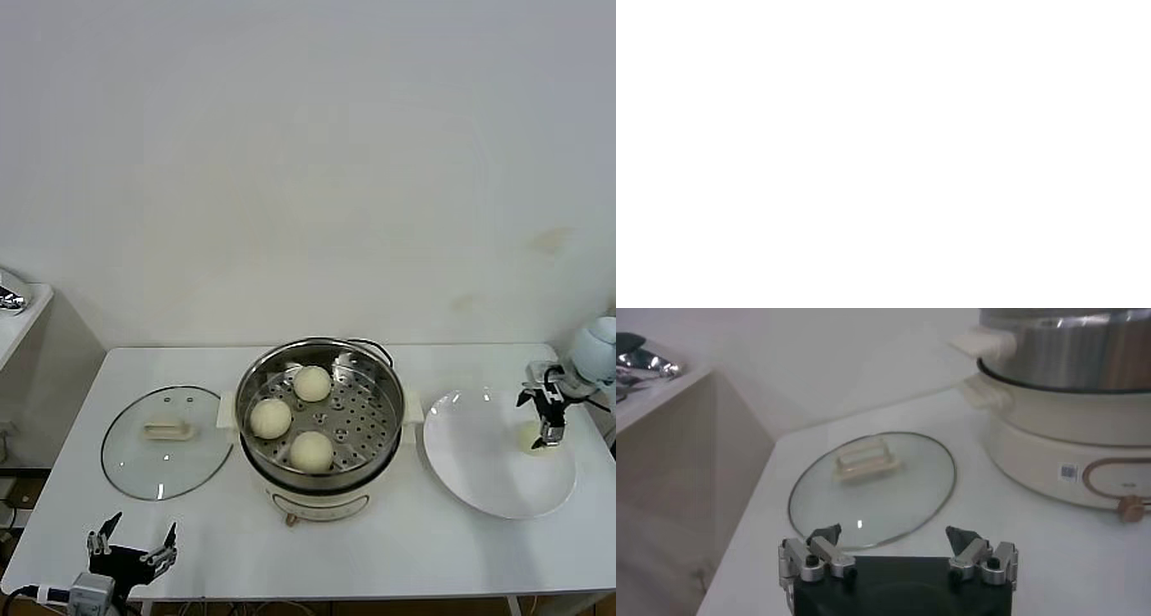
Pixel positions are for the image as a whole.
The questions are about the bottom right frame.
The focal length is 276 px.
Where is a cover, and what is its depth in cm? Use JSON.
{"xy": [891, 496], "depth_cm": 41.8}
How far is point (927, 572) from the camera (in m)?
0.15
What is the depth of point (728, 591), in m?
0.35
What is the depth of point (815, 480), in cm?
50.1
